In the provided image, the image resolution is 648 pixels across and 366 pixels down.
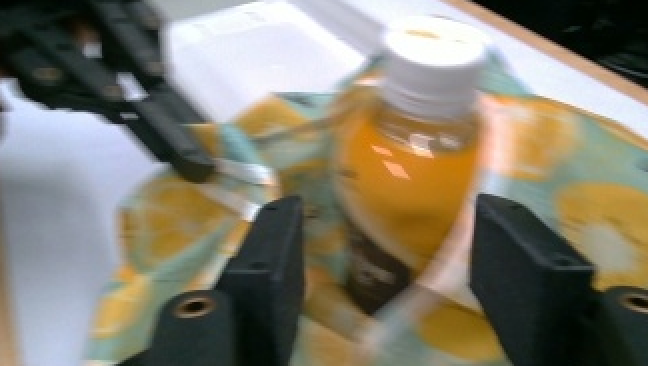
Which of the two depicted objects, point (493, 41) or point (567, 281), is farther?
point (493, 41)

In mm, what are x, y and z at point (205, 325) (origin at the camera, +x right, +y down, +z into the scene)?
(-17, 20, 62)

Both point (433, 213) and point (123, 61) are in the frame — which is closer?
point (433, 213)

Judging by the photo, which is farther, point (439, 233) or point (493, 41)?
point (493, 41)

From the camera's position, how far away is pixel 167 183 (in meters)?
0.211

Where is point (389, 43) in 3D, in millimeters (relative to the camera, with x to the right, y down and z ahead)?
(19, -40, 123)

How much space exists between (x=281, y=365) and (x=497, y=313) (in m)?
0.044

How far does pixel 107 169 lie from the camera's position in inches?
13.34

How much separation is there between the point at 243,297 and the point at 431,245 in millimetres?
93

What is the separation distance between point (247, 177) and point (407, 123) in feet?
0.281

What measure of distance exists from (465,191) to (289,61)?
342 mm

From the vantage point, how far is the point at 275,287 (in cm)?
7.0

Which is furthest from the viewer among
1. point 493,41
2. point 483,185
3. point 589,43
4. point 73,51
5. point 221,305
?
point 589,43

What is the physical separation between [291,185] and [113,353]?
105 millimetres

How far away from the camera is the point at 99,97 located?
0.180m

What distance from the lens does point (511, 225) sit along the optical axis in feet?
0.267

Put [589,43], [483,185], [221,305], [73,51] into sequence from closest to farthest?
[221,305] → [483,185] → [73,51] → [589,43]

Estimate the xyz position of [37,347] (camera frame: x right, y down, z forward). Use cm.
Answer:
(-15.5, 8.9, 24.1)

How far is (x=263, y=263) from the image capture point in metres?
0.073

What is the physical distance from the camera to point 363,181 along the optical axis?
148mm

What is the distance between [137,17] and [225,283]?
172 mm

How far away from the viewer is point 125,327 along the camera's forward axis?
0.613 ft

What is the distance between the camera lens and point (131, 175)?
33.2 cm
